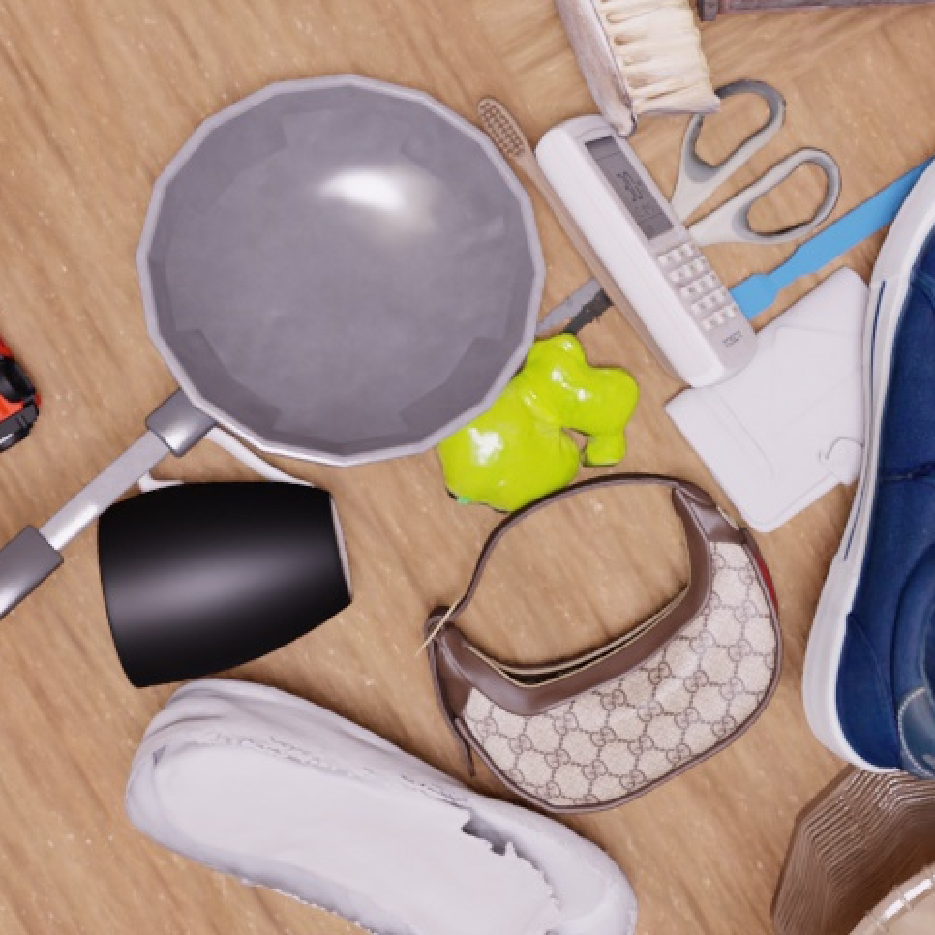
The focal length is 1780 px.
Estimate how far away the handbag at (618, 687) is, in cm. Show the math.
Edge pixels: (425, 646), (784, 648)
Real size across the view: about 16.5 cm
Size in the image = sqrt((784 - 425)^2 + (648 - 646)^2) = 359 px
Depth = focal length * real size / size in the image = 1780 * 16.5 / 359 = 81.8 cm
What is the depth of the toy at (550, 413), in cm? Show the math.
Edge pixels: (612, 367), (482, 506)
Real size across the view: about 8.9 cm
Size in the image = sqrt((612 - 482)^2 + (506 - 367)^2) = 190 px
Depth = focal length * real size / size in the image = 1780 * 8.9 / 190 = 83.4 cm
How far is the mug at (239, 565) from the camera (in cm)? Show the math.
Edge pixels: (102, 594), (344, 545)
Real size across the view: about 11.2 cm
Size in the image = sqrt((344 - 102)^2 + (594 - 545)^2) = 247 px
Depth = focal length * real size / size in the image = 1780 * 11.2 / 247 = 80.7 cm
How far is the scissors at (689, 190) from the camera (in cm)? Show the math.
Edge pixels: (545, 334), (784, 96)
Real size across the view: about 15.9 cm
Size in the image = sqrt((784 - 545)^2 + (334 - 96)^2) = 337 px
Depth = focal length * real size / size in the image = 1780 * 15.9 / 337 = 84.0 cm
